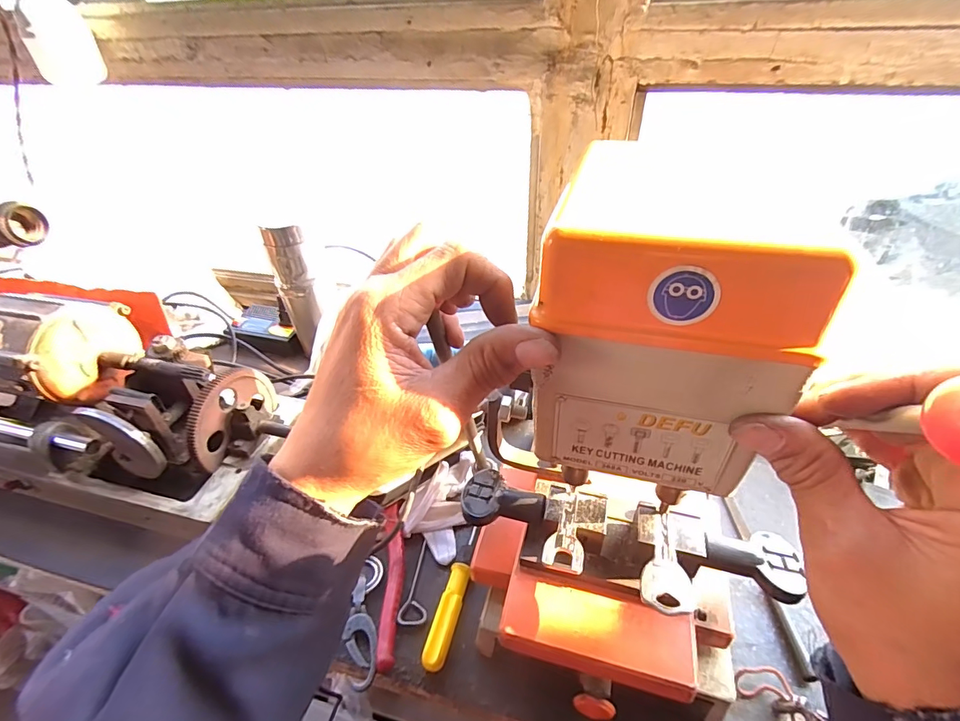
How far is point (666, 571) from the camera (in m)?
0.246
